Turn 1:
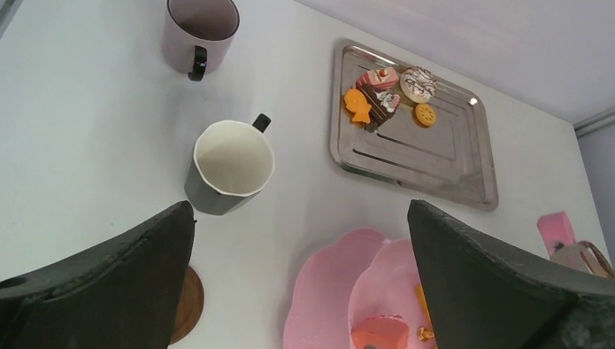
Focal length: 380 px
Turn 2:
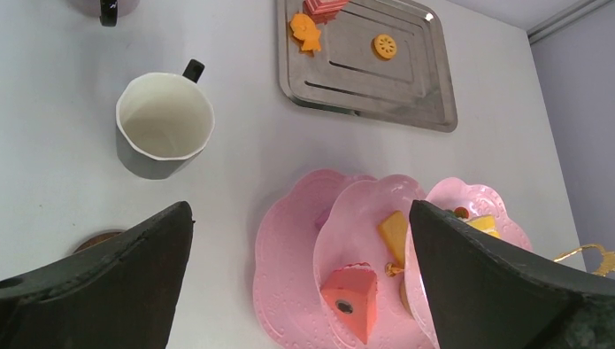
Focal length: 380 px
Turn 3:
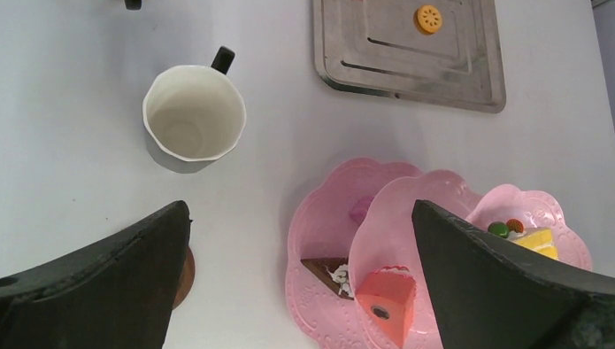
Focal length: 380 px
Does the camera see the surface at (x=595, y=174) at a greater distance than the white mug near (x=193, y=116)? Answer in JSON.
{"value": true}
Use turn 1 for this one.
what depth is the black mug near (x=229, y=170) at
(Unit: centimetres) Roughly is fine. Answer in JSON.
{"value_cm": 47}
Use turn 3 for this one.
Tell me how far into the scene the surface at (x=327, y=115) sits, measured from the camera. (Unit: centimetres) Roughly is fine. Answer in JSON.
{"value_cm": 49}
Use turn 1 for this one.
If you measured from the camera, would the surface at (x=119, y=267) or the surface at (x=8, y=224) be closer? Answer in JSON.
{"value": "surface at (x=119, y=267)"}
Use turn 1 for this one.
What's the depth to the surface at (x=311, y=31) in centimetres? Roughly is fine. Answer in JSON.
{"value_cm": 65}
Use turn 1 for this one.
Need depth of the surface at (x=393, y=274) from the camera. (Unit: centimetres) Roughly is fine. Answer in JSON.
{"value_cm": 42}
